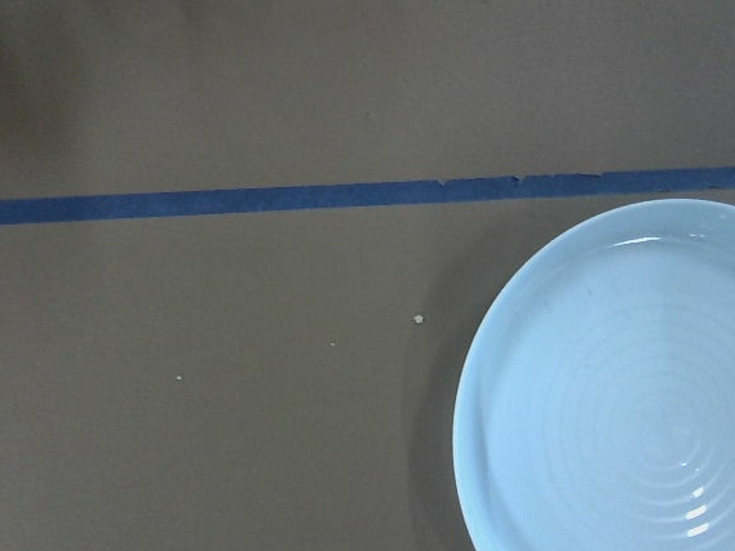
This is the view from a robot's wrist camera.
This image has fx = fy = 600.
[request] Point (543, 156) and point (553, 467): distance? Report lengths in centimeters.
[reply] Looks like 13.1 cm.
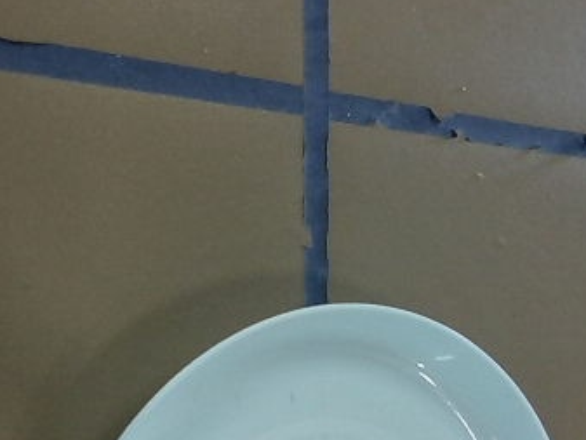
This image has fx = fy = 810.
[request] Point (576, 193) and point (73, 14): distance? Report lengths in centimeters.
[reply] Looks like 20.6 cm.
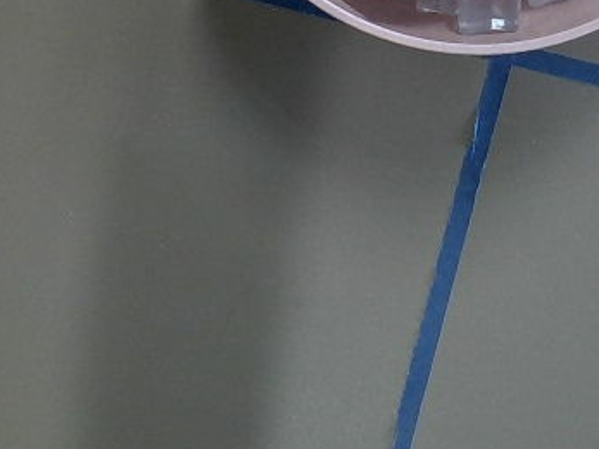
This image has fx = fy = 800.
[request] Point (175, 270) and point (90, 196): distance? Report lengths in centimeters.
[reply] Looks like 5.4 cm.
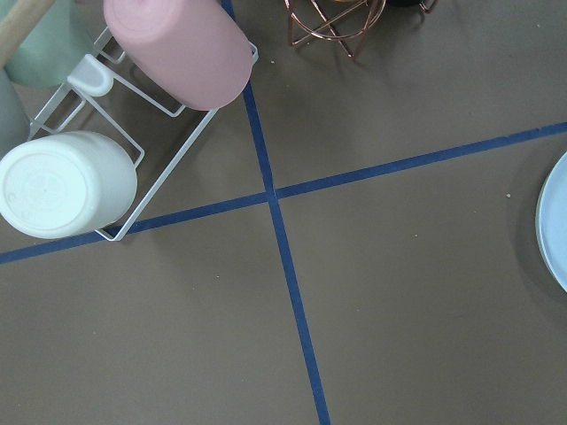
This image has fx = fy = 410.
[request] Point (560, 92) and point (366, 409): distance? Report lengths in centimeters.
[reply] Looks like 37.2 cm.
